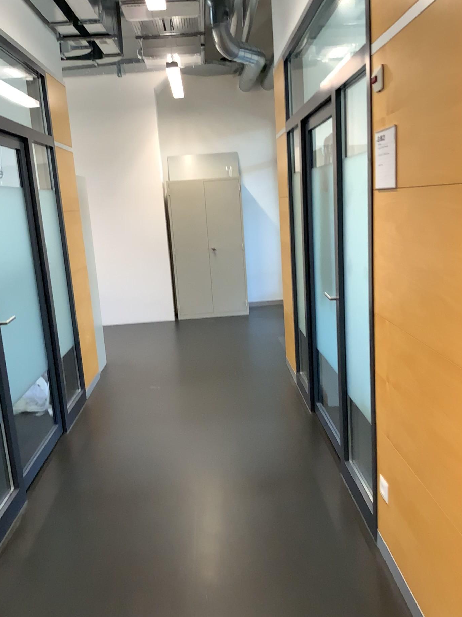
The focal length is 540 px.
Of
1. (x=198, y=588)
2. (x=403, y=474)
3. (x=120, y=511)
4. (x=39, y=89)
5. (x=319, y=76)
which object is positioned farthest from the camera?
(x=319, y=76)

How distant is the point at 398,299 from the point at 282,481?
59.0 inches

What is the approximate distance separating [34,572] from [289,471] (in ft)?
4.70

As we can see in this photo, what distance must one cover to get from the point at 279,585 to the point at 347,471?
91 cm

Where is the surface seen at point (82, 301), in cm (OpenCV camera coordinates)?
(-128, -6, 462)

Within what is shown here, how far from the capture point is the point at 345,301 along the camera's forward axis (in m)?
2.86

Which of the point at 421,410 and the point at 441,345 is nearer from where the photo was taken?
the point at 441,345

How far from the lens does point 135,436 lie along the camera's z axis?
147 inches

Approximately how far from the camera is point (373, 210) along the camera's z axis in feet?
7.07

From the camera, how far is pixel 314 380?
3.92 metres

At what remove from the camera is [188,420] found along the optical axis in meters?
3.94

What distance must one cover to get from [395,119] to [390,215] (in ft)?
1.11

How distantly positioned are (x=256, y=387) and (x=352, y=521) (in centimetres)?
203

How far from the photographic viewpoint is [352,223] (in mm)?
2657

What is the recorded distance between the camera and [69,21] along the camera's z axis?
13.6 feet

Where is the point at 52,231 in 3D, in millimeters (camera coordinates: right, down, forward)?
(-1253, -542, 3764)

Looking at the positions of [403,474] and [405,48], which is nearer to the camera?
[405,48]

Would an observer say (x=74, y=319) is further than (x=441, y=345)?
Yes

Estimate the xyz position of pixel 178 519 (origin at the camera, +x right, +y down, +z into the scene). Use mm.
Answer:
(-265, 1061, 2719)

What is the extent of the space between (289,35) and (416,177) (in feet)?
10.1

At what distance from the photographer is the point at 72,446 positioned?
143 inches

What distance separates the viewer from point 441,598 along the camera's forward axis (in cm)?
170

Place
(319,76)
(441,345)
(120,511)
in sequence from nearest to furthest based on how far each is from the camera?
(441,345)
(120,511)
(319,76)
